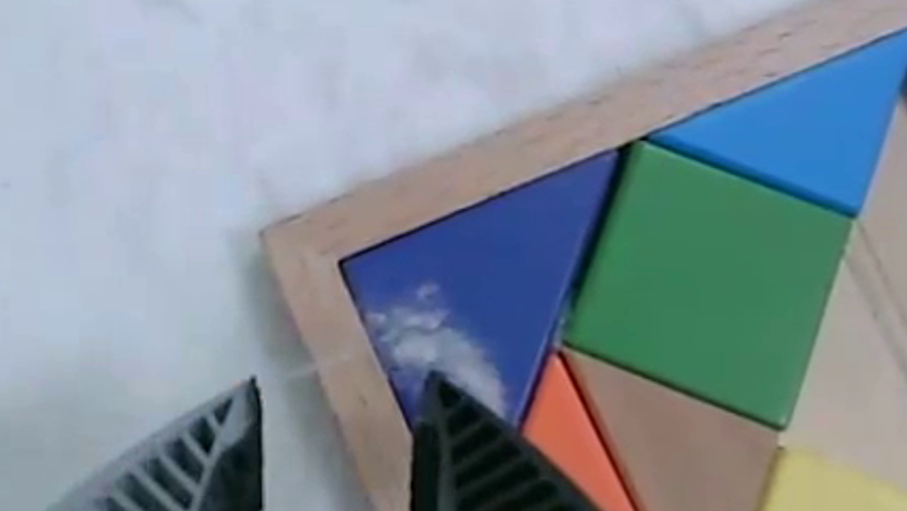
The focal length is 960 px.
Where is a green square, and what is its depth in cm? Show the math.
Pixel: (712, 273)
Opposite edges: (599, 243), (818, 324)
Apparent span = √((818 − 599)² + (324 − 243)²) = 233 px
Real span ≈ 3.5 cm
Depth = focal length × real span / apparent span = 960 × 3.5 / 233 = 14.4 cm
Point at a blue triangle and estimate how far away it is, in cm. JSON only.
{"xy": [807, 135], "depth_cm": 15.2}
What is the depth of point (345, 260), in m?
0.151
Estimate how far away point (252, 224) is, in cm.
16.0
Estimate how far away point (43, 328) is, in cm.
15.7
